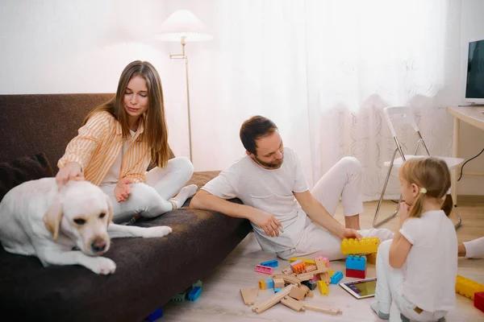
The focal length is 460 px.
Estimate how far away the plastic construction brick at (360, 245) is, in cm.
214.6
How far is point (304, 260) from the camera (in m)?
2.209
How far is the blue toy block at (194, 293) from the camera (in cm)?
198.2
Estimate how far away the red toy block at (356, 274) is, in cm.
214.5
